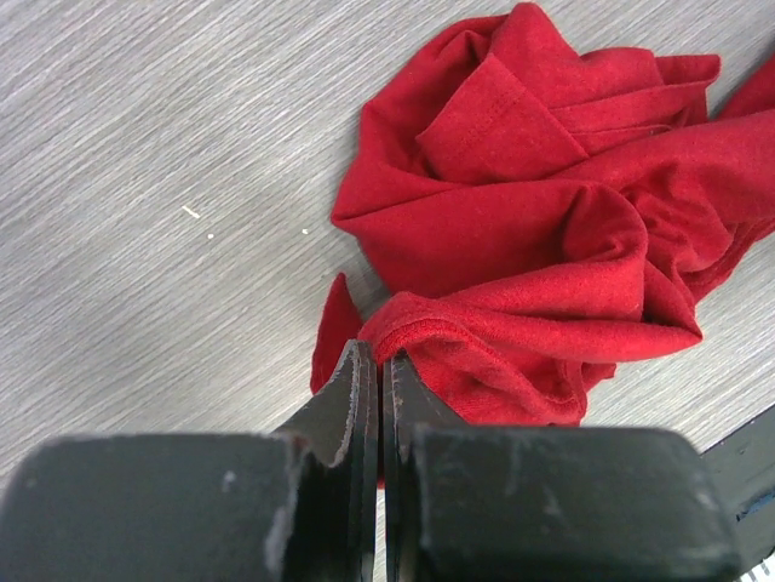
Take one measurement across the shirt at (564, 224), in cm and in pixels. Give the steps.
Real span ≈ 24.6 cm
Edges: (342, 183), (741, 258)
Span in the image = √((741 − 342)² + (258 − 183)²) = 406 px
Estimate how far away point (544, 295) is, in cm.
19.6
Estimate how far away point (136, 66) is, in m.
0.264
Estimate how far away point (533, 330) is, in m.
0.184
